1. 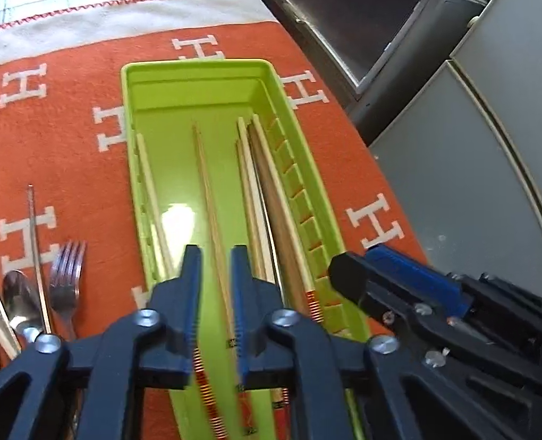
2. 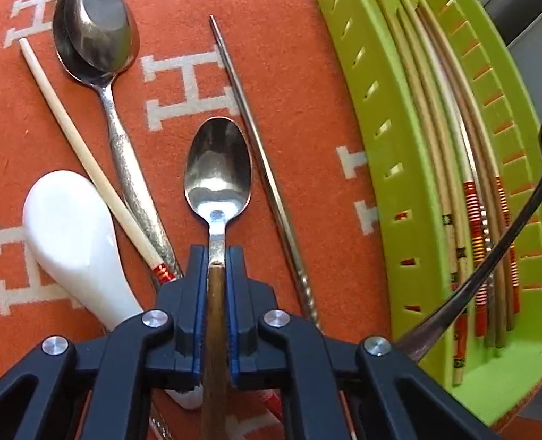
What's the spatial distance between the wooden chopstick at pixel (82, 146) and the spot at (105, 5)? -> 7.6 cm
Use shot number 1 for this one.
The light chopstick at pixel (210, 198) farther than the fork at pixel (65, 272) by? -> 6.3 cm
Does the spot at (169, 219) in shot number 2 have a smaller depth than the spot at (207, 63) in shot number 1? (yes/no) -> yes
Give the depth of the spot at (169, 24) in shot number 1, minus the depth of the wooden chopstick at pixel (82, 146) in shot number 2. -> 16.2 cm
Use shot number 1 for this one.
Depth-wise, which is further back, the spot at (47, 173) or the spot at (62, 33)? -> the spot at (62, 33)
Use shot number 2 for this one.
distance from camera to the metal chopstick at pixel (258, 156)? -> 14.7 cm
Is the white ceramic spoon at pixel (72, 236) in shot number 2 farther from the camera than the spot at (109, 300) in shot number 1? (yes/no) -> no
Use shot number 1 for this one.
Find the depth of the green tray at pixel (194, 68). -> 22.1 cm
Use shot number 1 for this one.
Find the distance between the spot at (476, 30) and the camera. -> 41.7 cm
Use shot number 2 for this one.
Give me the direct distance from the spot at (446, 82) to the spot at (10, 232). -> 26.4 cm
